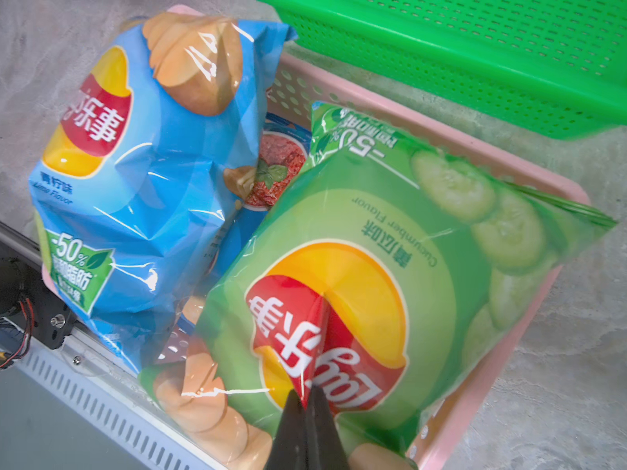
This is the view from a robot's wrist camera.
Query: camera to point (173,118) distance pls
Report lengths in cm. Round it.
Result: roughly 15 cm
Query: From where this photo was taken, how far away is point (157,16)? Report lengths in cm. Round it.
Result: roughly 16 cm
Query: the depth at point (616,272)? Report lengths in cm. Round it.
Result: roughly 22 cm
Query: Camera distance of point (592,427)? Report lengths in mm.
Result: roughly 214 mm
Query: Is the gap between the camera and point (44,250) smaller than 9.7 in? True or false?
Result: true
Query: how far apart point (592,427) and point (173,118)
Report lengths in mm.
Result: roughly 375 mm
